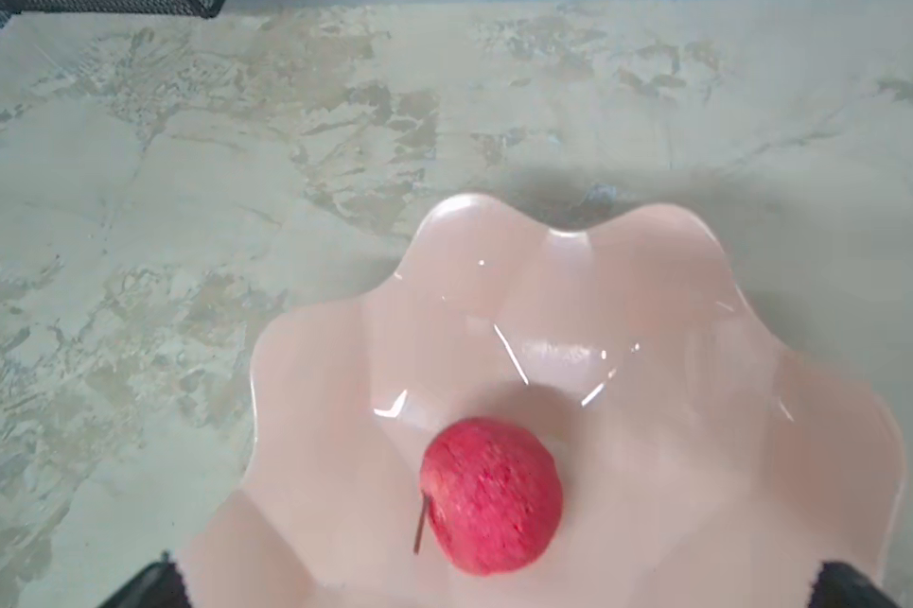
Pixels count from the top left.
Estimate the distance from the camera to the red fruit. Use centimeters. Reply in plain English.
22.9 cm from the camera.
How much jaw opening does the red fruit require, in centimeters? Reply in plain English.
It's about 4.9 cm across.
